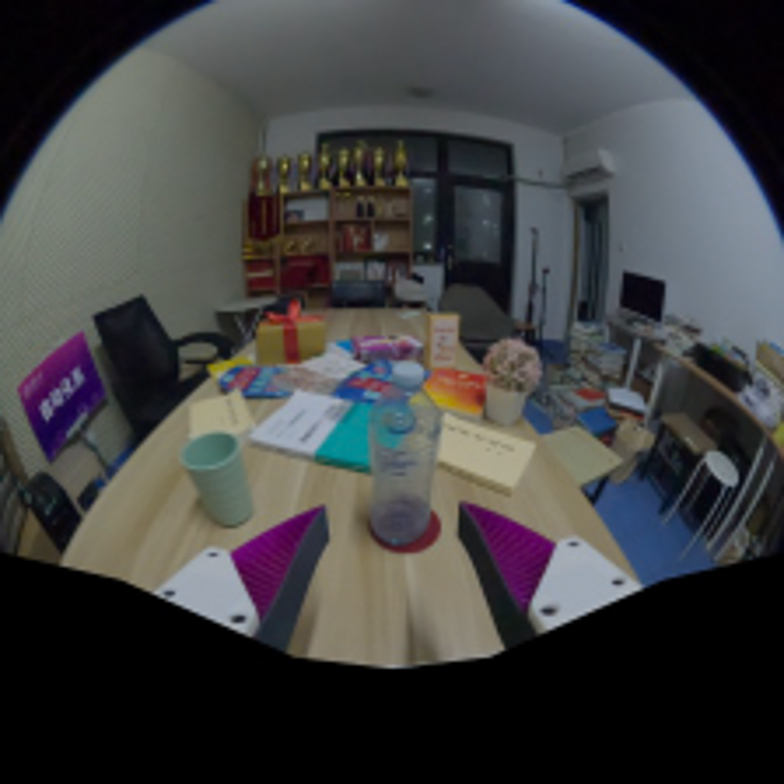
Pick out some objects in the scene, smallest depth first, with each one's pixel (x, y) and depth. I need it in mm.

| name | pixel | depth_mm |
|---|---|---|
| clear plastic bottle | [404, 421] | 260 |
| green cup | [211, 460] | 352 |
| red round coaster | [432, 530] | 359 |
| beige notebook | [488, 456] | 483 |
| beige notebook | [229, 411] | 581 |
| orange book | [463, 393] | 675 |
| gold gift box | [267, 334] | 800 |
| black office chair | [344, 292] | 2335 |
| gold trophy | [260, 180] | 2512 |
| black office chair | [481, 323] | 2670 |

